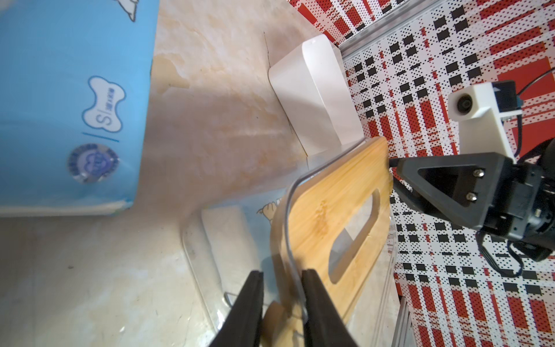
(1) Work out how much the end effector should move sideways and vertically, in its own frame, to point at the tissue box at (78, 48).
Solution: left: 8.3 centimetres and up: 9.4 centimetres
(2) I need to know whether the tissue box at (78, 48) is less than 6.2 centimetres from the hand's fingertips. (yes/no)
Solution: no
